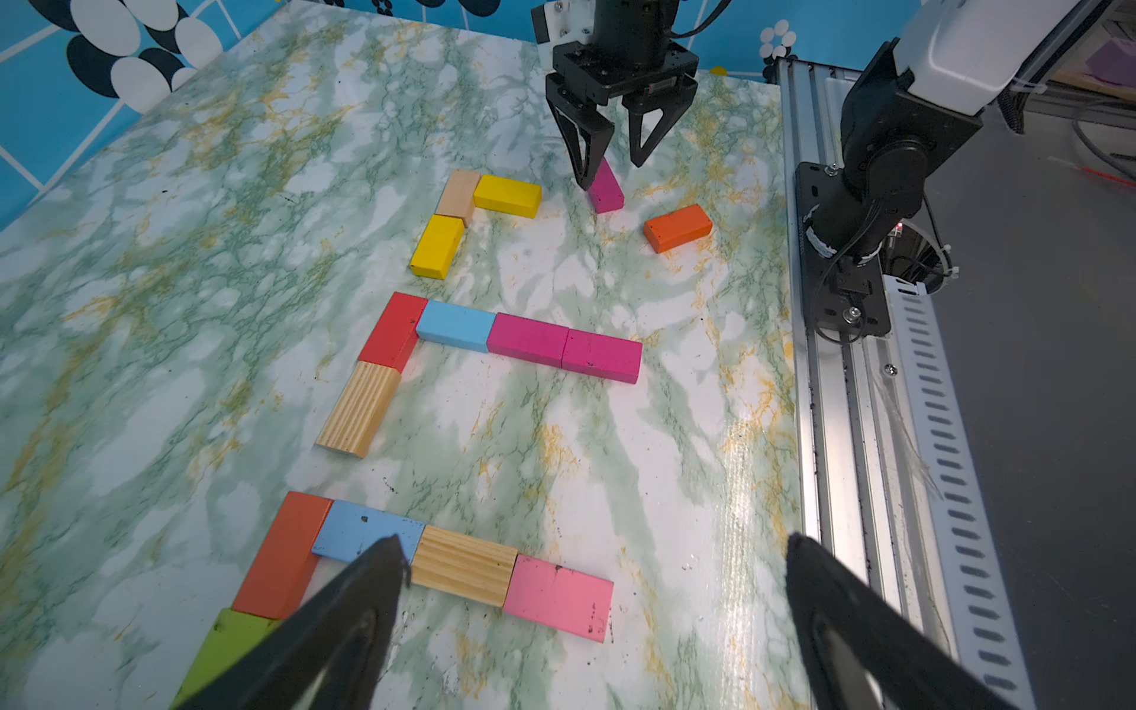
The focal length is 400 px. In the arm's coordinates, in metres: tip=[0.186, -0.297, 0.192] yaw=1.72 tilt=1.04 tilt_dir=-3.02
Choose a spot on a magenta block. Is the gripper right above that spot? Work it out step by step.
Magenta block: at (558, 597)
Where the gripper would land: (575, 585)
Error right in the image ≈ -0.010 m
Error up in the image ≈ -0.007 m
Image right, in the arm's axes = (cos(yaw), sin(yaw)) = (cos(1.72), sin(1.72)) = (-0.149, 0.989)
Image up, in the arm's axes = (-sin(yaw), cos(yaw)) = (-0.989, -0.149)
Move = error right · image right + error up · image up = -0.010 · (-0.149, 0.989) + (-0.007) · (-0.989, -0.149) = (0.008, -0.009) m
New position = tip + move = (0.186, -0.297) + (0.008, -0.009) = (0.194, -0.306) m
Distance to move = √(0.008² + (-0.009)²) = 0.012 m
Lined up (within 0.02 m)? 0.012 < 0.02, so yes
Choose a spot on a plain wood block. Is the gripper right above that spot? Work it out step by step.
Plain wood block: at (463, 565)
Where the gripper would land: (575, 585)
Error right in the image ≈ -0.067 m
Error up in the image ≈ 0.009 m
Image right, in the arm's axes = (cos(yaw), sin(yaw)) = (cos(1.72), sin(1.72)) = (-0.149, 0.989)
Image up, in the arm's axes = (-sin(yaw), cos(yaw)) = (-0.989, -0.149)
Move = error right · image right + error up · image up = -0.067 · (-0.149, 0.989) + 0.009 · (-0.989, -0.149) = (0.001, -0.068) m
New position = tip + move = (0.186, -0.297) + (0.001, -0.068) = (0.187, -0.365) m
Distance to move = √(0.001² + (-0.068)²) = 0.068 m
Lined up (within 0.02 m)? 0.068 ≥ 0.02, so no
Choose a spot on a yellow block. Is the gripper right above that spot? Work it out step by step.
Yellow block: at (506, 196)
Where the gripper would land: (575, 585)
Error right in the image ≈ -0.070 m
Error up in the image ≈ 0.305 m
Image right, in the arm's axes = (cos(yaw), sin(yaw)) = (cos(1.72), sin(1.72)) = (-0.149, 0.989)
Image up, in the arm's axes = (-sin(yaw), cos(yaw)) = (-0.989, -0.149)
Move = error right · image right + error up · image up = -0.070 · (-0.149, 0.989) + 0.305 · (-0.989, -0.149) = (-0.291, -0.115) m
New position = tip + move = (0.186, -0.297) + (-0.291, -0.115) = (-0.105, -0.412) m
Distance to move = √((-0.291)² + (-0.115)²) = 0.313 m
Lined up (within 0.02 m)? 0.313 ≥ 0.02, so no
